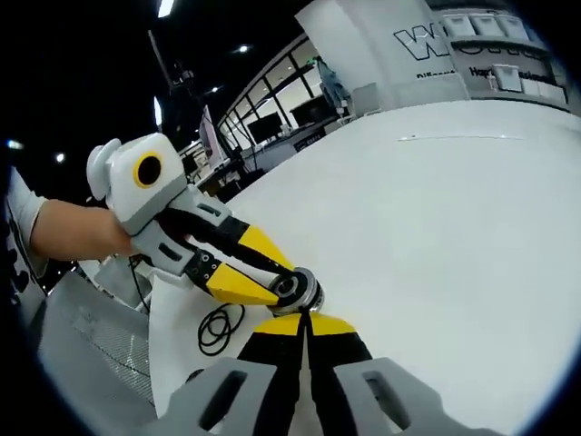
**Question:** The spot at pixel (438, 284) or the spot at pixel (322, 75): which one is nearer the camera?
**Answer:** the spot at pixel (438, 284)

**Question:** what depth is the spot at pixel (182, 305) at
**Answer:** 21.4 cm

**Question:** camera to the spot at pixel (438, 280) longer than camera to the spot at pixel (263, 307)? Yes or no?
**Answer:** no

**Question:** The spot at pixel (330, 211) or the spot at pixel (292, 173): which one is nearer the camera?
**Answer:** the spot at pixel (330, 211)

